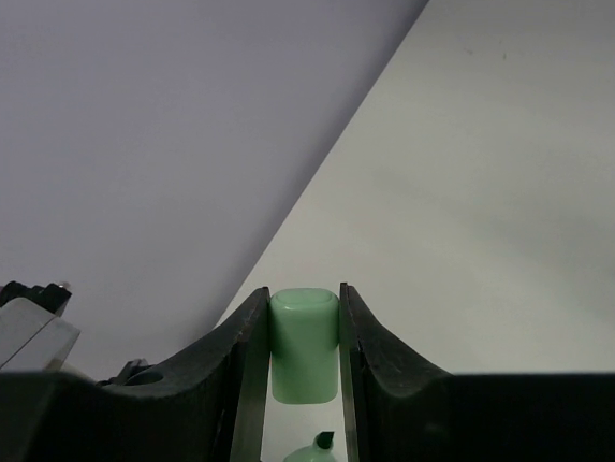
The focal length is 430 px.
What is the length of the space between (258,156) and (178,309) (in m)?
0.251

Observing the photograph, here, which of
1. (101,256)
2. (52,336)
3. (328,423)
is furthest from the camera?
(101,256)

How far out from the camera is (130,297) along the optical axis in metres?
0.578

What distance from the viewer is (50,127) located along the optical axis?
0.462 m

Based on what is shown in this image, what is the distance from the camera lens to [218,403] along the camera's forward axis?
2.80 inches

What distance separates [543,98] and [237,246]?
1.410ft

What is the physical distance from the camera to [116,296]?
0.568 m

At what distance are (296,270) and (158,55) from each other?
11.92 inches

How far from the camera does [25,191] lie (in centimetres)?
47.2

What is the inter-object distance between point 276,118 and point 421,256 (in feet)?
0.928

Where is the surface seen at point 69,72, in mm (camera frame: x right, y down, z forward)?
(-249, -165, 452)

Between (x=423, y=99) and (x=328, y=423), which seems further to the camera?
(x=423, y=99)

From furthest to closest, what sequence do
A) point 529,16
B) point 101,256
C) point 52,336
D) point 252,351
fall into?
point 101,256, point 529,16, point 52,336, point 252,351

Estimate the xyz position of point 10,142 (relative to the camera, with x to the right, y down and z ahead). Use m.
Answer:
(-0.309, -0.092, 0.449)

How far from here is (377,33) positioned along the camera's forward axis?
0.610 meters

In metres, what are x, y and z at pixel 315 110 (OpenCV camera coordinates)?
(0.011, -0.171, 0.608)

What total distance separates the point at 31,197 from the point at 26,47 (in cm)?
15.4

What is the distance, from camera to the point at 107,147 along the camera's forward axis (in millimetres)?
496

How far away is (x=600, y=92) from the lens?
0.376 m

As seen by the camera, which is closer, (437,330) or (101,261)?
(437,330)

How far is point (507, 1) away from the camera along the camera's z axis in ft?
1.650

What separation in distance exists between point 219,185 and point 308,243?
0.144 meters

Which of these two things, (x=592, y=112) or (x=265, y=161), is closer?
(x=592, y=112)
